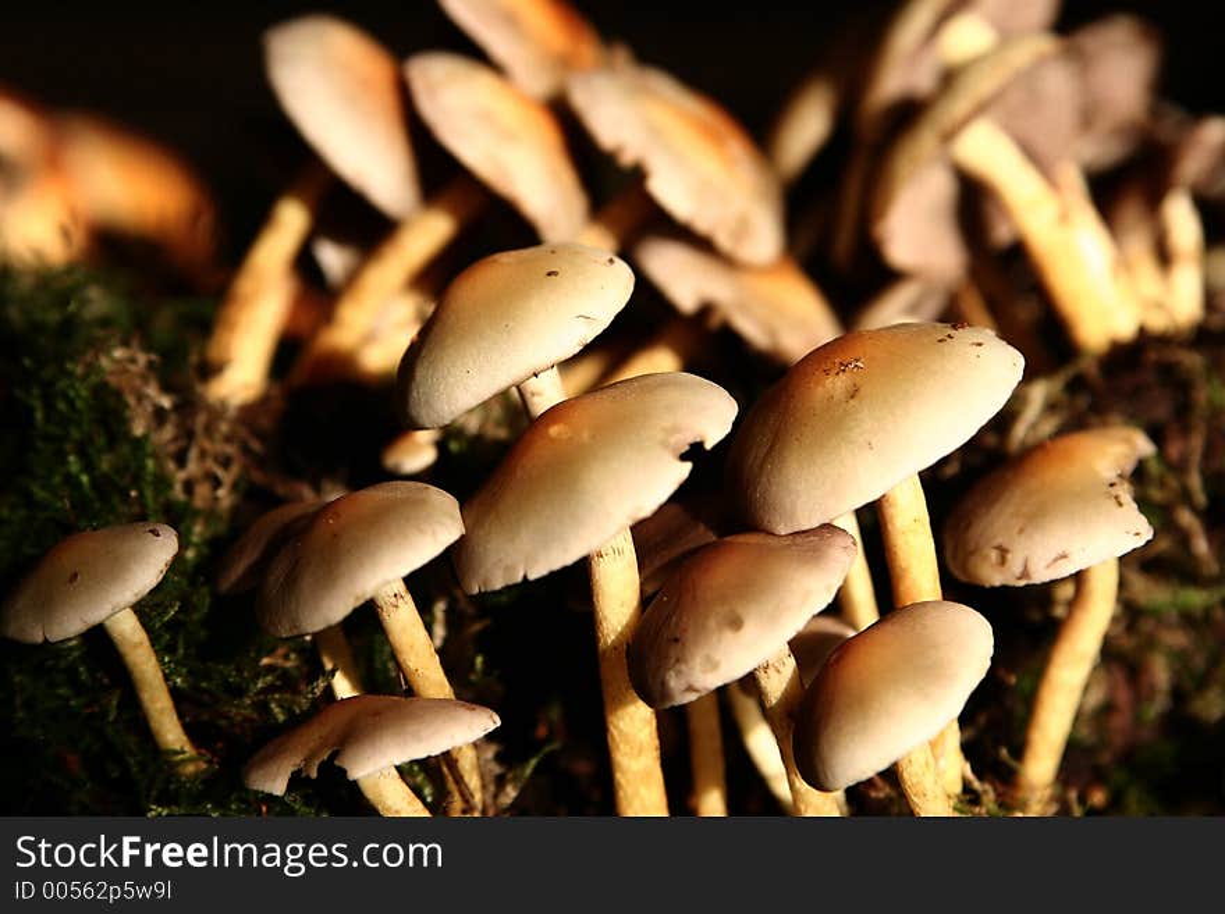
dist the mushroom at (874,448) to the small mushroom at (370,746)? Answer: 8.1 centimetres.
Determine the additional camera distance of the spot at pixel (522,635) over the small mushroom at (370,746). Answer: 6.6 centimetres.
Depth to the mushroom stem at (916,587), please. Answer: 26.8 centimetres.
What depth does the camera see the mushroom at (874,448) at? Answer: 23.2 centimetres.
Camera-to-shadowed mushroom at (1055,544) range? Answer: 25.3 centimetres.
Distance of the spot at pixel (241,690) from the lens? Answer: 27.7 centimetres.
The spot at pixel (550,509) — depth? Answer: 23.2 centimetres.
